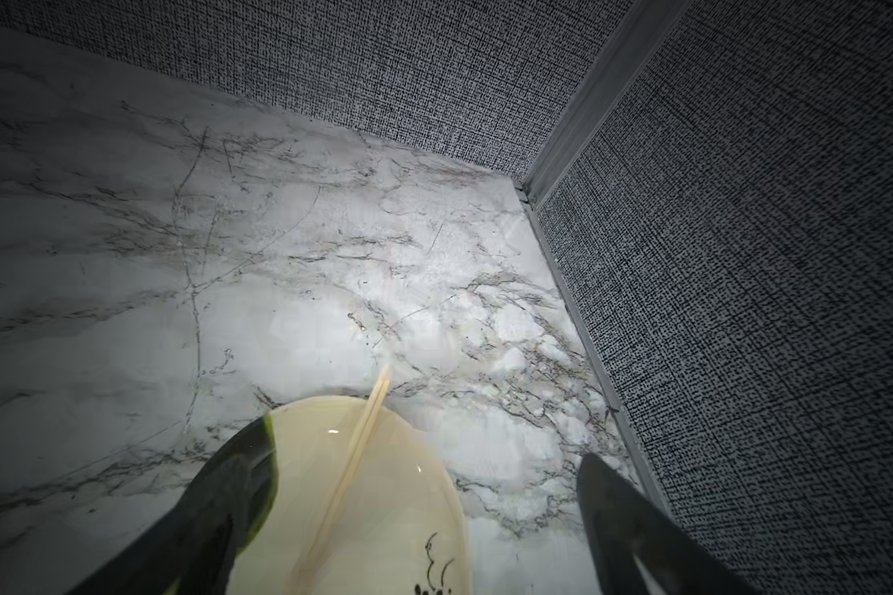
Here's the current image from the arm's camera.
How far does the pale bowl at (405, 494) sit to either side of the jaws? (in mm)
7 mm to the left
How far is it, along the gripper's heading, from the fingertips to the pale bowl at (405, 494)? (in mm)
64 mm
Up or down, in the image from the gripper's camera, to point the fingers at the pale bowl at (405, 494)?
Down
